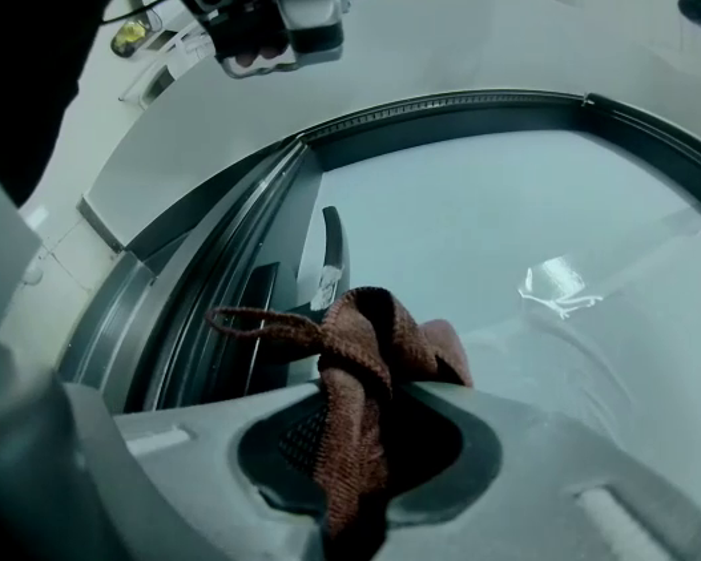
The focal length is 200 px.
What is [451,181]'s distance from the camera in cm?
23.0

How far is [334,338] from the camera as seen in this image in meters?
0.089

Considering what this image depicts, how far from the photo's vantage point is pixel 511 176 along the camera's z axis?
20.1cm

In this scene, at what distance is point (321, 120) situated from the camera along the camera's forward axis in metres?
0.394

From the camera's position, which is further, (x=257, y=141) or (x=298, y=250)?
(x=257, y=141)

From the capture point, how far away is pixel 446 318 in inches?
4.85

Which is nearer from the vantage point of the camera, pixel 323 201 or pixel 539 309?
pixel 539 309

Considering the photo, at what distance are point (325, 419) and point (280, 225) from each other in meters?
0.179

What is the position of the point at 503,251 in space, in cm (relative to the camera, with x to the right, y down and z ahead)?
(12.5, -2.3, 13.7)

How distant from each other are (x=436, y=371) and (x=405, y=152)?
0.415 m

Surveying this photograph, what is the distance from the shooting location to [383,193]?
25.6 cm

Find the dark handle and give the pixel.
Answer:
(330, 245)

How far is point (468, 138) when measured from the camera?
327 millimetres

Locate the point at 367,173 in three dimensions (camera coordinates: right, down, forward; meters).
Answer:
(0.028, -0.188, 0.325)

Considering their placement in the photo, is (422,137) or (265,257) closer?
(265,257)

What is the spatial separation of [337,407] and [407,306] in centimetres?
8.5

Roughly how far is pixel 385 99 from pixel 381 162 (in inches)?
7.41

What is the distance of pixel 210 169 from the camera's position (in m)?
0.464

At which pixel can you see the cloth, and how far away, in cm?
(357,354), 8.5 cm
